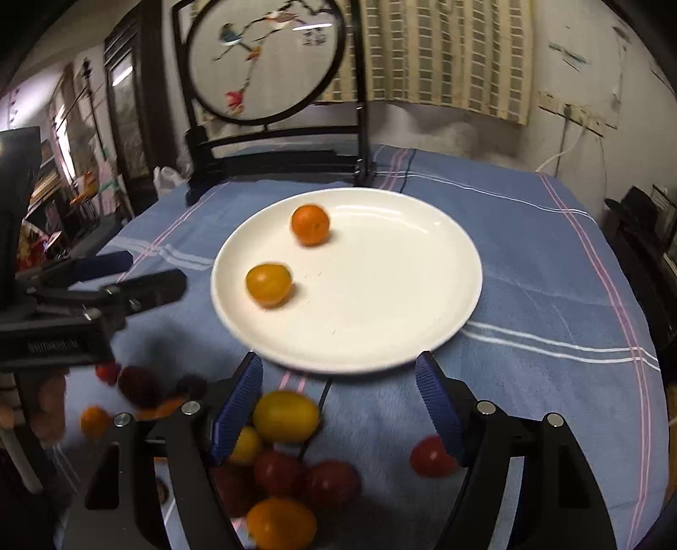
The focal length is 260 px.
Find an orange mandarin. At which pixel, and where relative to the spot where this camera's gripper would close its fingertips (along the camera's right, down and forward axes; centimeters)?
(310, 224), offset (-3.3, -10.4, 14.4)

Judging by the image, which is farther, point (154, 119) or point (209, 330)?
point (154, 119)

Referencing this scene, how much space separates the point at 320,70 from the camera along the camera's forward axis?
29.0 cm

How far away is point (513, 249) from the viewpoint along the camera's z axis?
27.6 cm

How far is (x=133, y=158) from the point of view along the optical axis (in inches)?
44.81

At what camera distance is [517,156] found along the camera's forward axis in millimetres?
768

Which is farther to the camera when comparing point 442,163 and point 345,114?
point 345,114

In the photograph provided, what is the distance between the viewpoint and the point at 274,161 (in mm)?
417

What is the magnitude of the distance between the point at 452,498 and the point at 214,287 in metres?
0.244

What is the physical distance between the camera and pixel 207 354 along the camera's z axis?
0.203m

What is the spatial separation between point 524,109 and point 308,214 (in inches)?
34.03

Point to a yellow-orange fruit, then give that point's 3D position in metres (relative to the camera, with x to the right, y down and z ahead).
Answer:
(269,284), at (-0.059, -0.002, 0.211)

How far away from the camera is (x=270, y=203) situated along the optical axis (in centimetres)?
39.0

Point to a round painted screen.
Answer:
[265, 59]

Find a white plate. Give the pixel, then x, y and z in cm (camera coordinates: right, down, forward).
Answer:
[402,305], at (5.5, 1.5, 22.4)

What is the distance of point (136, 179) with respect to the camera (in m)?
1.243

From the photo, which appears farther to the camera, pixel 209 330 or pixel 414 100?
pixel 414 100

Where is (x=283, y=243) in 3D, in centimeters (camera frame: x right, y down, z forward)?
(-6.6, -5.3, 29.9)

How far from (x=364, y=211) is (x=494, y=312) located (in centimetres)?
19.8

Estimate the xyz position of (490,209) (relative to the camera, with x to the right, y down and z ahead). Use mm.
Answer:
(236, -123, 346)

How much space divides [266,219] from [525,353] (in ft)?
1.020
